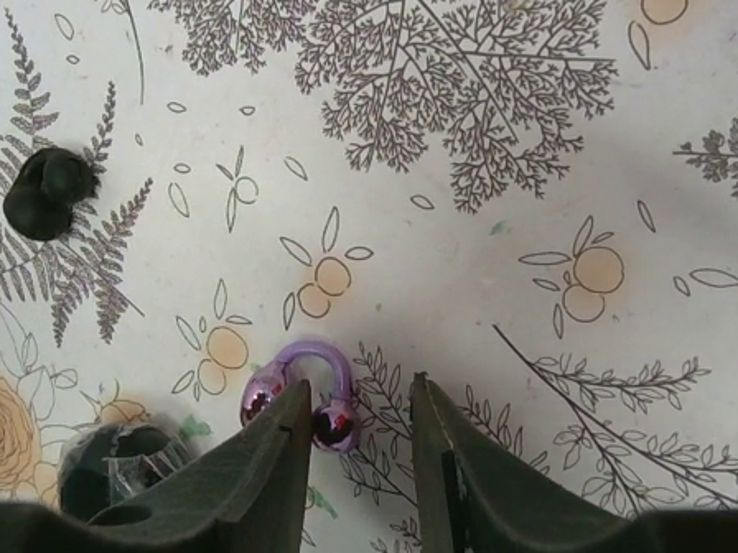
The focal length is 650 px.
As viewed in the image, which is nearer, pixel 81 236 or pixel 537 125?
pixel 537 125

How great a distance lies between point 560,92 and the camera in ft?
0.44

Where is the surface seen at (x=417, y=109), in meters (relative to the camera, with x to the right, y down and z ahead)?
(0.011, -0.037, 0.146)

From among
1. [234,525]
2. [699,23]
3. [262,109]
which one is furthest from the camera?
[262,109]

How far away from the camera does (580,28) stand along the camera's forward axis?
0.13 metres

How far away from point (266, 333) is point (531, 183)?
7.5cm

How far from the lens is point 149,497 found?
0.08m

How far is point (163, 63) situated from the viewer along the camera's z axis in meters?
0.17

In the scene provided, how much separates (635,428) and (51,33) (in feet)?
0.60

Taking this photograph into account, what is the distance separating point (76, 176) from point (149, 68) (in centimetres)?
3.5

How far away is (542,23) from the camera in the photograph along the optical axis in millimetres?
135

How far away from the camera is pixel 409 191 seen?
0.15 metres

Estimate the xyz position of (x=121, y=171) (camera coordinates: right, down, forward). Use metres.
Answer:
(-0.068, -0.029, 0.178)

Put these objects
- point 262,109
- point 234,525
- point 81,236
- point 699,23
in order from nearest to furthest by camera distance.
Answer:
1. point 234,525
2. point 699,23
3. point 262,109
4. point 81,236

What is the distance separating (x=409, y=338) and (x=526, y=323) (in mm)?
27

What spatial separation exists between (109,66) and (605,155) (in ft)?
0.43

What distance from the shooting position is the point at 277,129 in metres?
0.16

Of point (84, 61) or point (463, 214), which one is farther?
point (84, 61)

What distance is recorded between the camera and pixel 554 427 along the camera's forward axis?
141 millimetres

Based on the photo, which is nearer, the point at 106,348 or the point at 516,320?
the point at 516,320

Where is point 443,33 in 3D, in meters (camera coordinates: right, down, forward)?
(0.016, -0.052, 0.143)

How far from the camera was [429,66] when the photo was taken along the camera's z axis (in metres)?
0.14

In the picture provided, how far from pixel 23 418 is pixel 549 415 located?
0.16 metres
